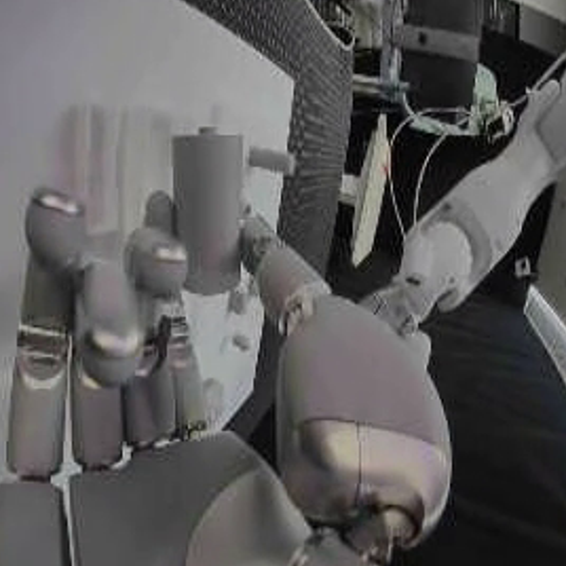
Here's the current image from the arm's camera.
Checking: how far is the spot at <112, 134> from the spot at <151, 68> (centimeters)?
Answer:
4.3 centimeters
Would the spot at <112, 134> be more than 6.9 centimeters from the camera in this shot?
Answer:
yep
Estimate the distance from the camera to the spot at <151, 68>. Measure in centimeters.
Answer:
13.9 centimeters
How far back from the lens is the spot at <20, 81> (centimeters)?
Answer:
7.3 centimeters
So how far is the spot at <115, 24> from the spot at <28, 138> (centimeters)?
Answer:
7.1 centimeters
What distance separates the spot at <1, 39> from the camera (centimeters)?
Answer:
5.9 centimeters
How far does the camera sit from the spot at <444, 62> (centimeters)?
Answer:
92.0 centimeters
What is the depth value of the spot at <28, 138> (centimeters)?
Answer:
8.5 centimeters
